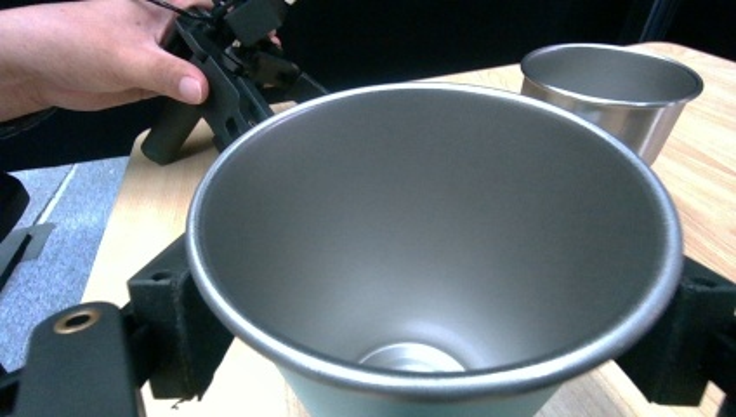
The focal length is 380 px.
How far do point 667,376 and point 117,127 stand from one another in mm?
1330

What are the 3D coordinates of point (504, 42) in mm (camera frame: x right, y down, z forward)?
(417, -504, 1144)

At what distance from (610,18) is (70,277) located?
5.826ft

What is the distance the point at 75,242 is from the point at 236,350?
1.25 m

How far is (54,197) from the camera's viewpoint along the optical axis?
4.292 feet

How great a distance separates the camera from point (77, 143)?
1106mm

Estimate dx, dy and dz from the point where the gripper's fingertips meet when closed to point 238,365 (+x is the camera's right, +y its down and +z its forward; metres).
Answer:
(-0.065, 0.062, 0.052)

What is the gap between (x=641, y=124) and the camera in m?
0.16

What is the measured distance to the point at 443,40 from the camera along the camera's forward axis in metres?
1.08

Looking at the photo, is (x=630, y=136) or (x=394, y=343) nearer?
(x=394, y=343)

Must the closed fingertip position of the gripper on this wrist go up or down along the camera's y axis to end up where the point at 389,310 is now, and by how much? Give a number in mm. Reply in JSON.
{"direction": "down", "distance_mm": 30}

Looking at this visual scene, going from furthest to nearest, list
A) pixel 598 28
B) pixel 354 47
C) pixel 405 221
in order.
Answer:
pixel 598 28 → pixel 354 47 → pixel 405 221

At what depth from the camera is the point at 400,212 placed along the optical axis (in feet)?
0.40

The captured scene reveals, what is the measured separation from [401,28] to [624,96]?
92.4 cm

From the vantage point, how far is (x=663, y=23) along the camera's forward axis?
1.12m

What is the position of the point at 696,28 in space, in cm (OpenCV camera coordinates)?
(94.3, -51.3, 107.5)

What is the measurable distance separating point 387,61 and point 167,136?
0.90 meters

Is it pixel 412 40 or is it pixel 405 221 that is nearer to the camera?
pixel 405 221

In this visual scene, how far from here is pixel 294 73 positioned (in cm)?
29.7

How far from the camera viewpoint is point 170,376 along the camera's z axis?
0.07 m

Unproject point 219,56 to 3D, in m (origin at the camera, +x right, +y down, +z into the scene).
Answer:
(-0.089, -0.091, 0.225)

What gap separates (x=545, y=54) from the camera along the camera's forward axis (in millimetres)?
207

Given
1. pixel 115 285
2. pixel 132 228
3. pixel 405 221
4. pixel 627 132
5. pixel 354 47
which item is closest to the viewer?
pixel 405 221

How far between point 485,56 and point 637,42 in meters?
0.47

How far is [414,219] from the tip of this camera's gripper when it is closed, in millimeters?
12

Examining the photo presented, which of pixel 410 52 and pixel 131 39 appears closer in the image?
pixel 131 39

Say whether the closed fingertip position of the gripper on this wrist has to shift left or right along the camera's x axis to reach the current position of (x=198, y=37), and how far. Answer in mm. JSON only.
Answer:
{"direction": "left", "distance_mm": 107}
